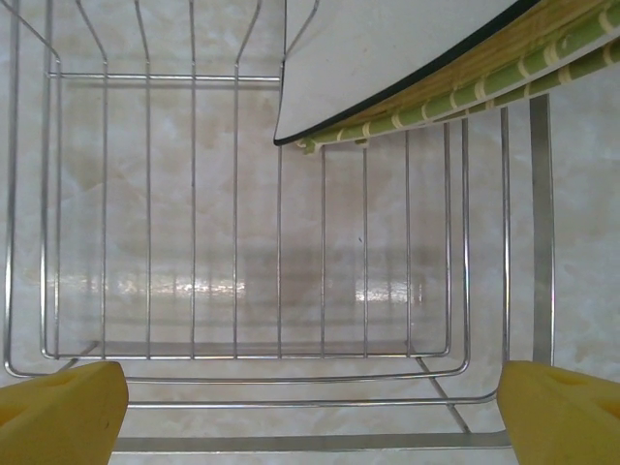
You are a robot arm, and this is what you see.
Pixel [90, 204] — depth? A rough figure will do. about 285 millimeters
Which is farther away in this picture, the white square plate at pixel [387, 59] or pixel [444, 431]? pixel [444, 431]
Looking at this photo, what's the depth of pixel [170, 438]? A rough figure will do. about 181 millimeters
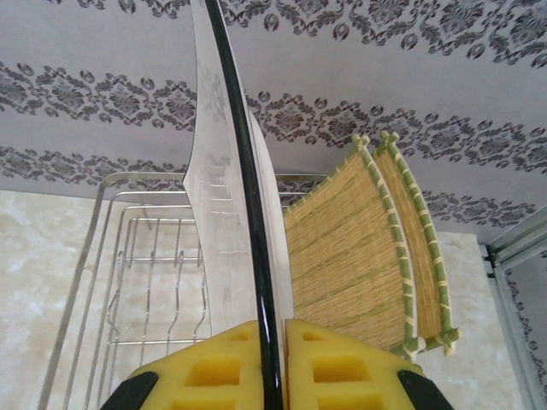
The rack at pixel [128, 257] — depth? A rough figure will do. about 479 millimeters
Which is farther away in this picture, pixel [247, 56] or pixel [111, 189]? pixel [111, 189]
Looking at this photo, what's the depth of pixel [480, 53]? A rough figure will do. about 289 millimeters
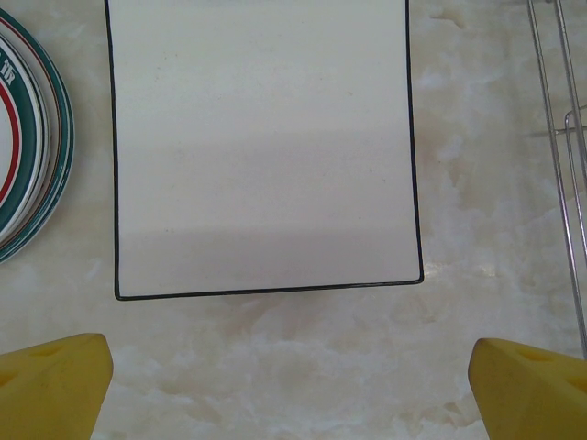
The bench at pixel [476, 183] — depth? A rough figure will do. about 283 millimeters
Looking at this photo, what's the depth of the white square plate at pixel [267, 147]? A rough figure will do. about 274 millimeters
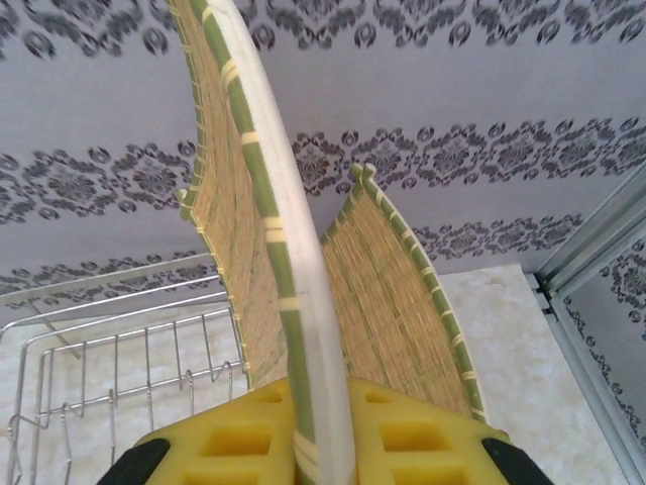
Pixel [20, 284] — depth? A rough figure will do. about 377 millimeters
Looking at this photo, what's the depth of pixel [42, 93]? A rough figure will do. about 229 millimeters
